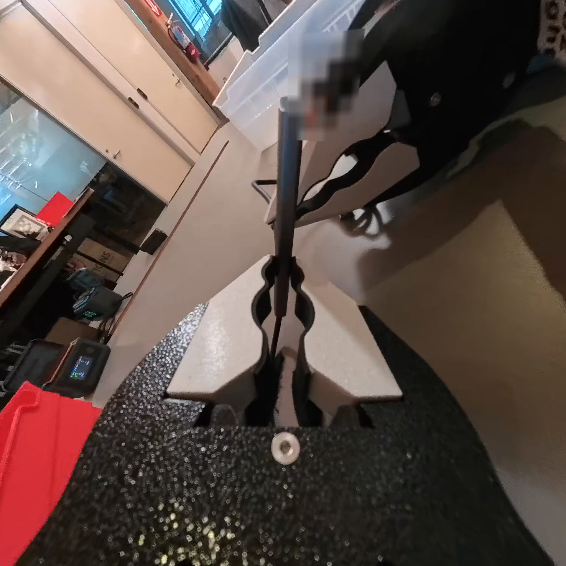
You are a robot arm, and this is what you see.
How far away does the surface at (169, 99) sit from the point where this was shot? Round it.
402 cm
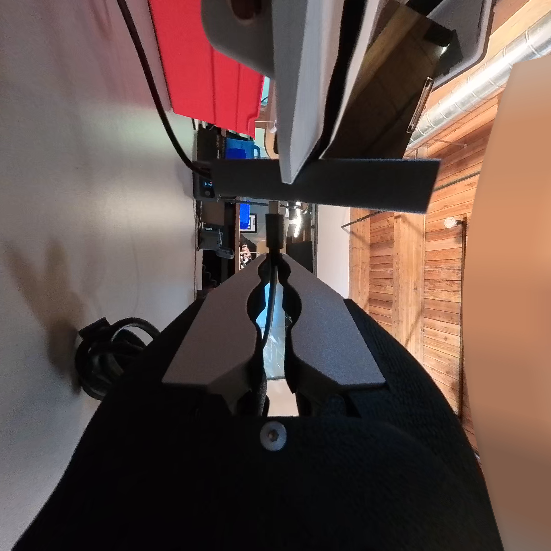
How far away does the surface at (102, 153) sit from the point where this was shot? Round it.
13 cm
